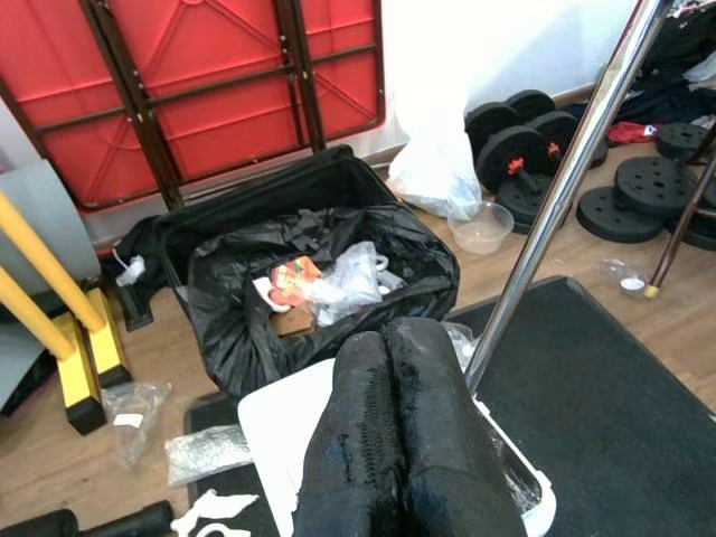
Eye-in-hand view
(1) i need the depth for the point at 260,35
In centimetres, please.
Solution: 104.0 centimetres
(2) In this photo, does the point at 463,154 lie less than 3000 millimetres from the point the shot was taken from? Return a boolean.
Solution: true
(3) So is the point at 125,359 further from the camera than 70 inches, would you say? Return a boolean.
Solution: false
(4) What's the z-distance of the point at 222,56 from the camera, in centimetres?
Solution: 103.4 centimetres
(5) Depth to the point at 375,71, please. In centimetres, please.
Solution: 122.2 centimetres
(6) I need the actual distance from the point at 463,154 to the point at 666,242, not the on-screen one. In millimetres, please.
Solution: 576 millimetres
